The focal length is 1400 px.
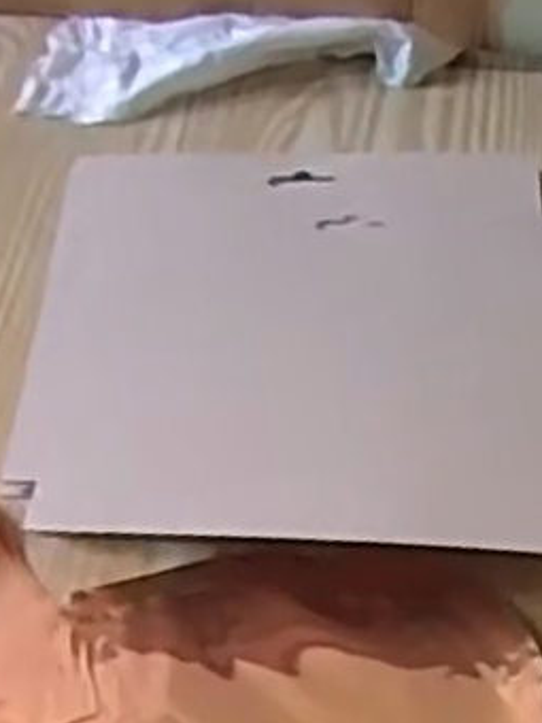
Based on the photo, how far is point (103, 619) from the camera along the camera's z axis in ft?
1.606

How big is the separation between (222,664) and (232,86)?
0.332 m

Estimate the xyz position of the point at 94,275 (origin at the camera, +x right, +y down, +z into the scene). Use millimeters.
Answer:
(-68, -33, 549)

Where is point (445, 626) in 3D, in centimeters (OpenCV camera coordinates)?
(6.0, 9.1, 47.4)

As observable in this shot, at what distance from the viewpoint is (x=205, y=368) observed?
530 mm

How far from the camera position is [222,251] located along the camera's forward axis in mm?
560

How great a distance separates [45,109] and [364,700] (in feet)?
1.173

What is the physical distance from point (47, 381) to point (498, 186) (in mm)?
199

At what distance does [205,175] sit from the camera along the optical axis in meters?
0.593

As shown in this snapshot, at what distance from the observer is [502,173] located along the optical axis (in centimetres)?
57.4

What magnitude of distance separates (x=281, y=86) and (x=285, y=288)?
18.2 centimetres

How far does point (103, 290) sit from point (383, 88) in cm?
21.5

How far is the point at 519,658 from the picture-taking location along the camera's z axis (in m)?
0.459

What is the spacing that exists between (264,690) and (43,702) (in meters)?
0.073

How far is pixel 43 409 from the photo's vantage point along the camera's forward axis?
508 mm

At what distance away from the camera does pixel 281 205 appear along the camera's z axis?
575 mm

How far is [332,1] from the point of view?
0.708 metres

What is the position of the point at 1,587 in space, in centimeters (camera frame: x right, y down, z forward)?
(-9.6, 8.1, 50.8)
